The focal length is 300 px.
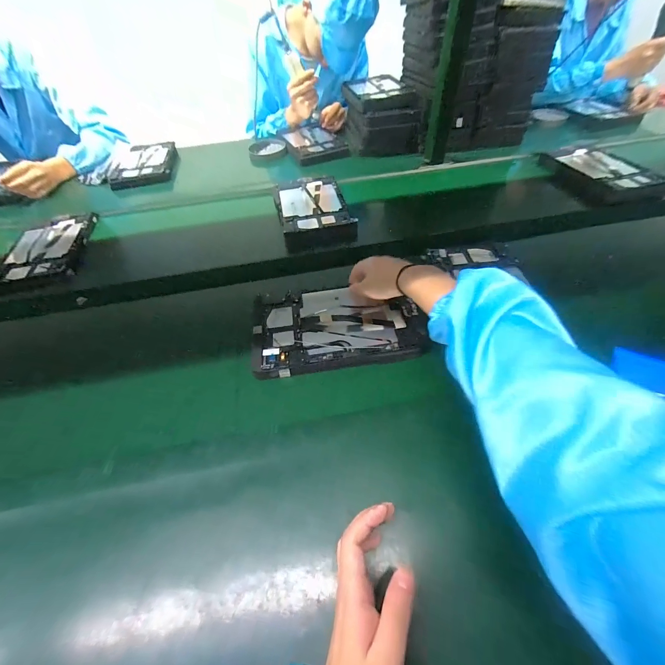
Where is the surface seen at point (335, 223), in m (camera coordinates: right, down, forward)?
(0.007, -0.232, 0.637)

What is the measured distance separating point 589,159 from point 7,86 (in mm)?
1594

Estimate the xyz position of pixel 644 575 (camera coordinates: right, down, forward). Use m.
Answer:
(0.168, 0.131, 0.161)

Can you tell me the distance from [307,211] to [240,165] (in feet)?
2.012

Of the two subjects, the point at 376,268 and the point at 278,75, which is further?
the point at 278,75

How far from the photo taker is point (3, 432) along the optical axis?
0.688 meters

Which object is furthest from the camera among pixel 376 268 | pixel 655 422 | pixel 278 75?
pixel 278 75

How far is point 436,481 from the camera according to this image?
33.6 cm

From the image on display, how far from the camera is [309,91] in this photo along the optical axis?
2.865ft

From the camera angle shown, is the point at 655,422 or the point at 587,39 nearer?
the point at 655,422

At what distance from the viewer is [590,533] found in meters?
0.175

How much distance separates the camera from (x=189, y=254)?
1167 millimetres

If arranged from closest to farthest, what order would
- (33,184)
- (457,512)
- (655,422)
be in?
(655,422)
(457,512)
(33,184)

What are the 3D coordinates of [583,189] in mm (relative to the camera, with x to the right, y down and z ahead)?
(578, -329, 693)

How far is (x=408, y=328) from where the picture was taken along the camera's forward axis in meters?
0.443

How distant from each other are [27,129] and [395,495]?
1.446m

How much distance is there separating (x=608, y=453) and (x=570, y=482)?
0.027 metres

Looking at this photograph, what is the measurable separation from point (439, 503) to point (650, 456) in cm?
21.0

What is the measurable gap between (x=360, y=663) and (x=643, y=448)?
22.5 cm

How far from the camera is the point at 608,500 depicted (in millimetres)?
156

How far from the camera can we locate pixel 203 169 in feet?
3.459

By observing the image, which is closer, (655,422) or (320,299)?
(655,422)

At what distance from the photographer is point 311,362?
1.380ft
